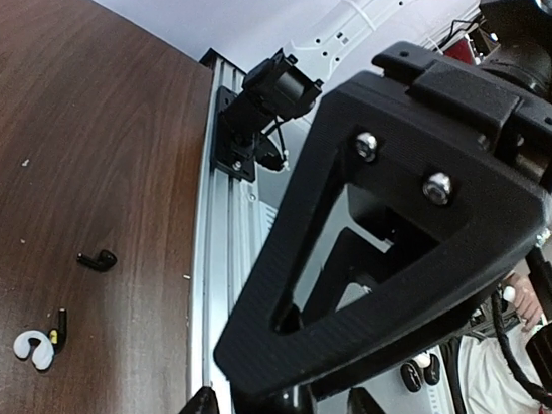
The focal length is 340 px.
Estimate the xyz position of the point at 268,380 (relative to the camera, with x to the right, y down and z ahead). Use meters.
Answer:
(-0.002, 0.036, 0.064)

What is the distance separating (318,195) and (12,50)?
1.353 feet

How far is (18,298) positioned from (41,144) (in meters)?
0.150

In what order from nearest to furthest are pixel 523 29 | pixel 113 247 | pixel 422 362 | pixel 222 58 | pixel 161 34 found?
pixel 523 29, pixel 113 247, pixel 422 362, pixel 161 34, pixel 222 58

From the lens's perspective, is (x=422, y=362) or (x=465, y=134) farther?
(x=422, y=362)

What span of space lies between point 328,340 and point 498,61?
14.4cm

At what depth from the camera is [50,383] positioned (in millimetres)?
170

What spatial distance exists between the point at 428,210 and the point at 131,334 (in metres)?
0.240

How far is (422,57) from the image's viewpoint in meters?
0.087

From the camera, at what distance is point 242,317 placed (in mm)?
73

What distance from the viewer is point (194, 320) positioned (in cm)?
28.5

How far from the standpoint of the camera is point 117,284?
0.251 meters

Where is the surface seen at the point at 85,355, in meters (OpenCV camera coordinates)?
(-0.137, 0.104, 0.200)

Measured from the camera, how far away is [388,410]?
1.292ft

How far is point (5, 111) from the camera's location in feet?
0.806

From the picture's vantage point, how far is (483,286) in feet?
0.210

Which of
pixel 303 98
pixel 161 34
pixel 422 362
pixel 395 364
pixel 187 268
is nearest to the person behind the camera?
pixel 395 364

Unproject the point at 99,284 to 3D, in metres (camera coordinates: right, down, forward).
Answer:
(-0.141, 0.060, 0.240)

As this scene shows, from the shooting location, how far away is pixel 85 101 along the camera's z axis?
329 mm

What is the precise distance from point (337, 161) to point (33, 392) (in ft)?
0.755

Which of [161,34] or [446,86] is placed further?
[161,34]

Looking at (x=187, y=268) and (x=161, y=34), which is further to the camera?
(x=161, y=34)

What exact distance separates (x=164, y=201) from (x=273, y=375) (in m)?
0.300
